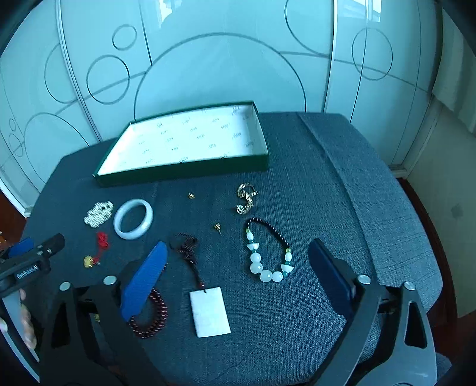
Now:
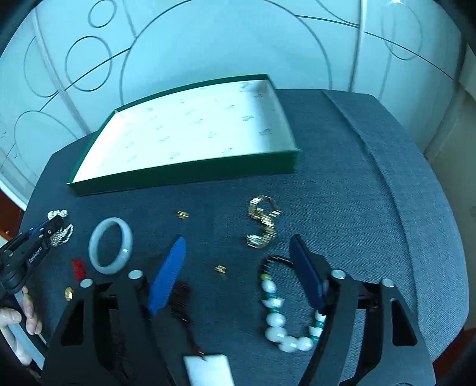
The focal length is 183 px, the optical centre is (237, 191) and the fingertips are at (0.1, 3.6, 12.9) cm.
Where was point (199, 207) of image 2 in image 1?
[202, 191]
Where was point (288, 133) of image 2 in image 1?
[264, 143]
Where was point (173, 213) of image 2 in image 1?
[184, 195]
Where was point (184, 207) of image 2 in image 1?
[191, 192]
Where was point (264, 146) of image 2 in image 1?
[248, 153]
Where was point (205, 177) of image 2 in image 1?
[206, 172]
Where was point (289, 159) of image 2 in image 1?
[264, 160]
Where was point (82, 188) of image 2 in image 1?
[105, 180]
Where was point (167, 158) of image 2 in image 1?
[177, 160]
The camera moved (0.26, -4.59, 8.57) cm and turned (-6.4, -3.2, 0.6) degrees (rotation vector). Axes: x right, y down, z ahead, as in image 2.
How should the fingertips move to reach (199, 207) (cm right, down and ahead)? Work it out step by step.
Same point in image 1: (202, 191)
Lens distortion: small
Corrected for the turn = (202, 191) rotated by (6.4, 3.2, -0.6) degrees = (212, 171)
Shift in y = 171 - 207 = -36 px
Pixels from centre = 171 - 191 = -20 px
Depth = (focal length · move down - pixels from centre · move ahead) / shift = (183 · (-4.59) - (-20) · 8.57) / (-36) = (-839.97 - (-171.4)) / (-36) = -668.57 / (-36) = 18.6 cm
Right of the camera = (x - centre x) · depth / focal length = (199 - 237) · 18.6 / 183 = -3.9 cm
Down from the camera = (y - centre y) · depth / focal length = (207 - 191) · 18.6 / 183 = 1.6 cm
From the fingertips = (right, down, depth) - fingertips = (-3.9, 1.6, 18.6) - (0.1, 3.6, 12.9) = (-4.0, -2.0, 5.7) cm
Between the fingers? no
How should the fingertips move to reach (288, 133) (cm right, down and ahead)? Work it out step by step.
Same point in image 1: (264, 143)
Lens distortion: too large to triangulate
Depth by eye ≈ 19.5 cm
Right of the camera ≈ 5.8 cm
Down from the camera ≈ -6.6 cm
From the fingertips = (right, down, depth) - fingertips = (5.8, -6.6, 19.5) - (0.1, 3.6, 12.9) = (5.7, -10.2, 6.6) cm
Between the fingers? no
